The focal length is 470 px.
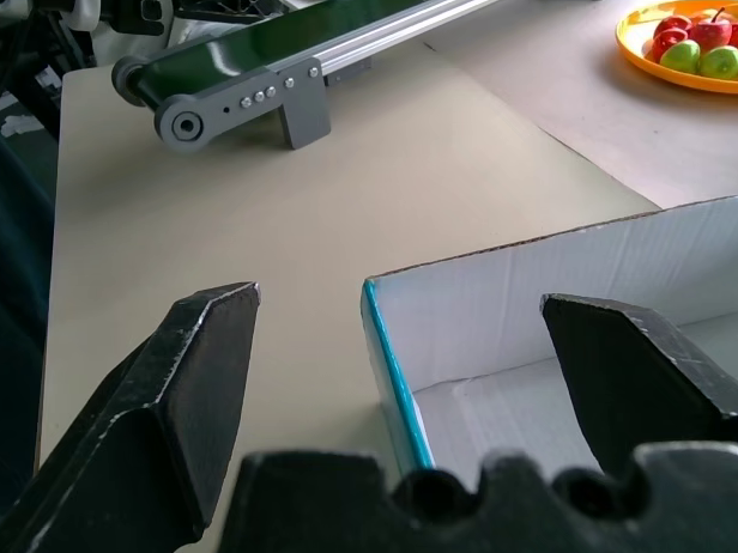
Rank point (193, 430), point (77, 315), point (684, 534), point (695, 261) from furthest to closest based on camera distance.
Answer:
point (77, 315), point (695, 261), point (193, 430), point (684, 534)

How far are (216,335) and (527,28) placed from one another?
557mm

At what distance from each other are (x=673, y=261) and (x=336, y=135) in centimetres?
27.4

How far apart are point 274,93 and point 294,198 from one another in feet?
0.257

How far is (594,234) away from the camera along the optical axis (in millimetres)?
184

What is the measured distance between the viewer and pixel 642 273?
20.5 centimetres

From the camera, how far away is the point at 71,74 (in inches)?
21.73

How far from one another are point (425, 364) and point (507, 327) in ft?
0.130

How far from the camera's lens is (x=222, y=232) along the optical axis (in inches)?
12.66

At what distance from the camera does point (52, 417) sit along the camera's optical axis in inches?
9.21

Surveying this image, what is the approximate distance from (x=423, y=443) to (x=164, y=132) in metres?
0.273

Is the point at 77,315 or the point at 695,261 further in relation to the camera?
the point at 77,315

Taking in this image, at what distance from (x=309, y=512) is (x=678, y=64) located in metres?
0.511

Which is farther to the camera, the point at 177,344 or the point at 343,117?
the point at 343,117

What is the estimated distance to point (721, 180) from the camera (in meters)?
0.324

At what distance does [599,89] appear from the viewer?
42.0cm

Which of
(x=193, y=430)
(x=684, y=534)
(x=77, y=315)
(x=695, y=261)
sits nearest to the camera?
(x=684, y=534)

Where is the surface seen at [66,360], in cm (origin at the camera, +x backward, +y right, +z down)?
(-25.9, -16.7, 4.7)

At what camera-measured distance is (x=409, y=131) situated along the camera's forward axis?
1.286ft

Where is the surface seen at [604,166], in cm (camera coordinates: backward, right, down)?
(-34.1, 17.1, -8.0)

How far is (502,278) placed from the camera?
18.7 centimetres

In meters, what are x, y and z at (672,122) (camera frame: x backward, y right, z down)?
(-0.378, 0.246, -0.125)

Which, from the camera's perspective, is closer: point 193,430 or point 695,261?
point 193,430
